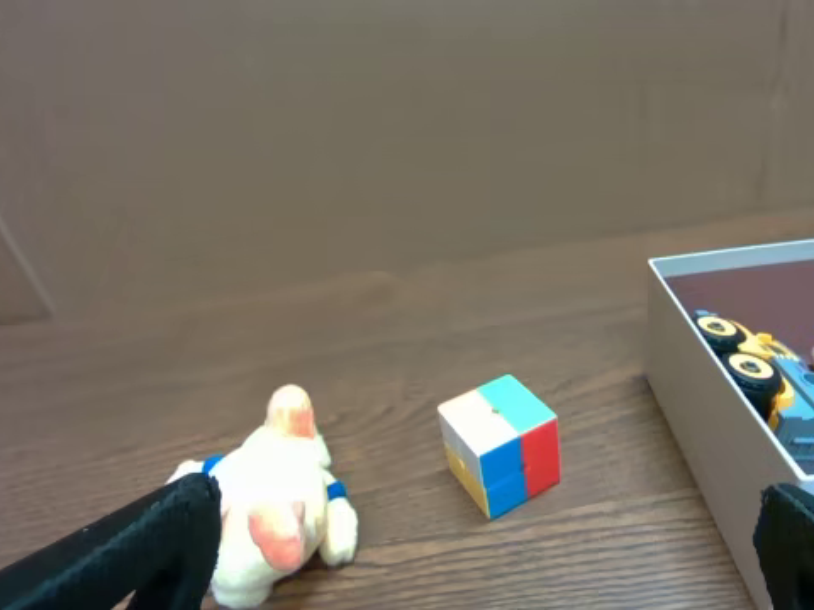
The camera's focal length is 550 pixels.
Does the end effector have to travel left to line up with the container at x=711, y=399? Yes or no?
no
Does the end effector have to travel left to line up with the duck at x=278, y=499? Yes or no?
yes
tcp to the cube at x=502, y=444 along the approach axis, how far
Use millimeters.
149 mm
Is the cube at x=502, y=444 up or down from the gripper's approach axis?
down
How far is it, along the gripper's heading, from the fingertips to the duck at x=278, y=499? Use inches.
4.2 in
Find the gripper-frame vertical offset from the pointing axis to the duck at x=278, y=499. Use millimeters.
down: 108 mm
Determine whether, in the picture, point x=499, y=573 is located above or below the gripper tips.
below
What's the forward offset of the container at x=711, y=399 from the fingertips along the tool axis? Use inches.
5.8 in
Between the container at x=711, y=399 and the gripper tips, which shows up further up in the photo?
the container at x=711, y=399
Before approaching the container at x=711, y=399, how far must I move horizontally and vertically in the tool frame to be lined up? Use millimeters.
right: 106 mm and down: 84 mm
